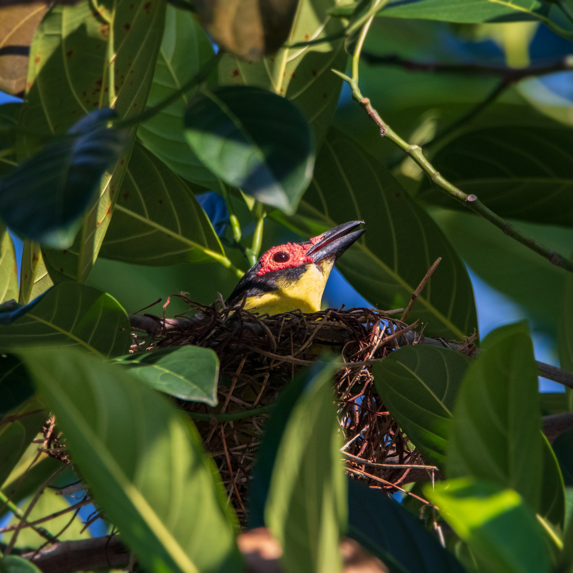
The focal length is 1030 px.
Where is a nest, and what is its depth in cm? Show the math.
Pixel: (278, 365)
Opposite edges: (136, 337), (437, 471)
Span in the image = √((437 - 136)² + (471 - 337)²) = 329 px
Physical span ≈ 13.2 cm
Depth = focal length × physical span / span in the image = 1030 × 13.2 / 329 = 41.3 cm
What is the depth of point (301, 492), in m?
0.248
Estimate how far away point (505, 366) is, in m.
0.275
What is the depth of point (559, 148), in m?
0.429
